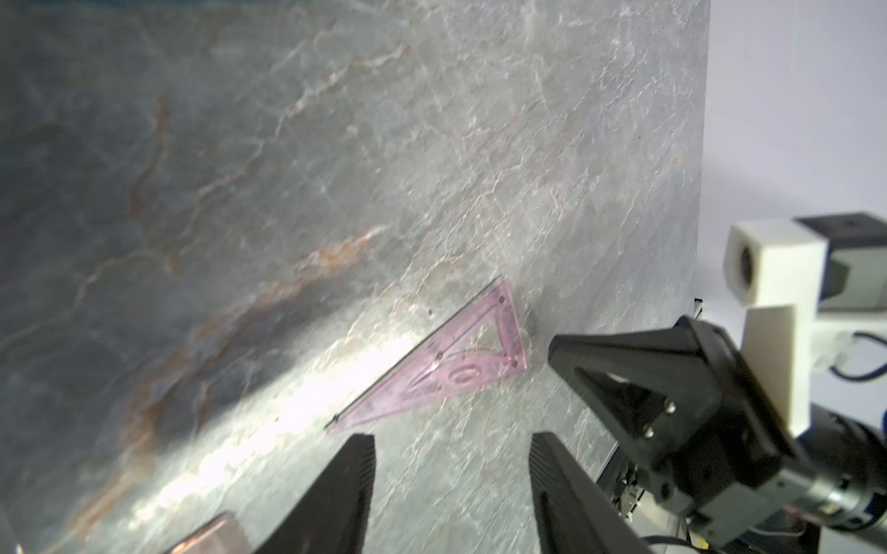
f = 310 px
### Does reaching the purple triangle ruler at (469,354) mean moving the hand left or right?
The purple triangle ruler at (469,354) lies to the gripper's right.

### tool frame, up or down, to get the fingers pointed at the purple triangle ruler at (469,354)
For pointing at the purple triangle ruler at (469,354), the required vertical shift in the gripper's frame is down.

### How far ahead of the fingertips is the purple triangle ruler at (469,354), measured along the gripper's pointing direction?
The along-axis distance from the fingertips to the purple triangle ruler at (469,354) works out to 7.4 centimetres.

